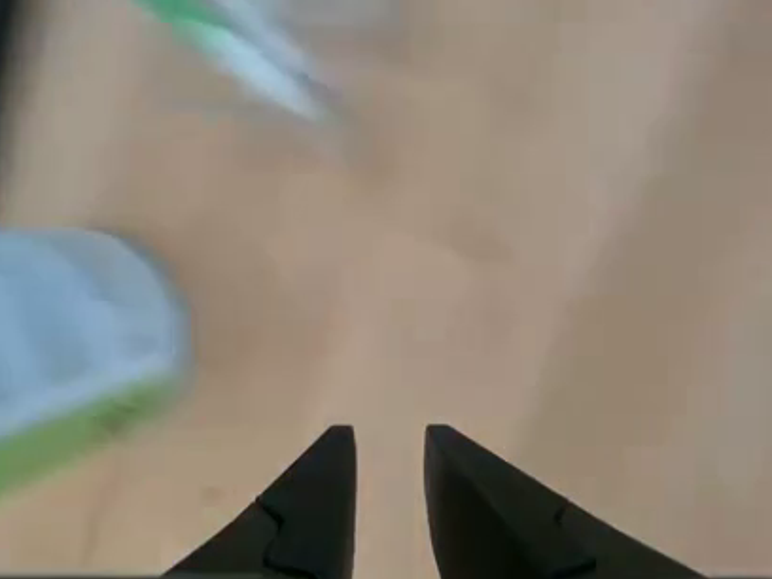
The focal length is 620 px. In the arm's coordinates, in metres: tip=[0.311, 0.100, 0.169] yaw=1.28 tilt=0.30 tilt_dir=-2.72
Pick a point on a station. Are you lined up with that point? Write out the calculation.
Station: pixel (392, 464)
Spot straight below the gripper: (428, 334)
Error right in the picture ≈ -0.016 m
Error up in the picture ≈ -0.063 m
Picture right, in the arm's axes = (cos(yaw), sin(yaw)) = (cos(1.28), sin(1.28)) = (0.287, 0.958)
Picture up, in the arm's axes = (-sin(yaw), cos(yaw)) = (-0.958, 0.287)
Move = error right × picture right + error up × picture up = -0.016 × (0.287, 0.958) + (-0.063) × (-0.958, 0.287) = (0.056, -0.033) m
Goal = tip + move = (0.311, 0.100) + (0.056, -0.033) = (0.367, 0.067) m
Distance to move = √(0.056² + (-0.033)²) = 0.065 m
Lined up (within 0.02 m)? 0.065 ≥ 0.02, so no
